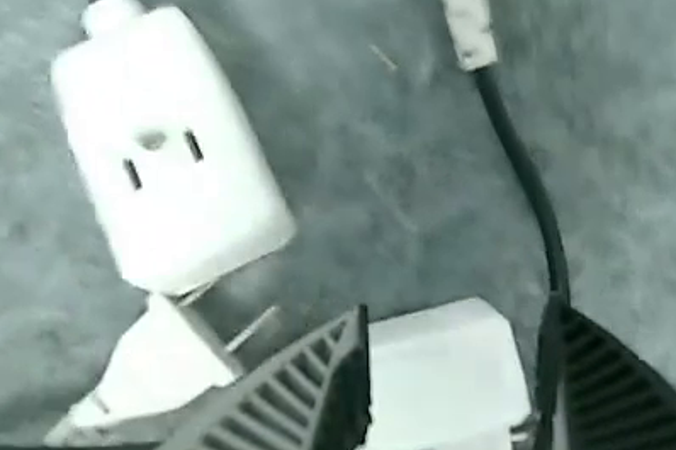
need width of the white corded socket
3.3 cm.
What distance is the white corded socket from the camera at?
15.1 cm.
Along whichever side is longest, how long is the white corded socket?
6.5 cm.
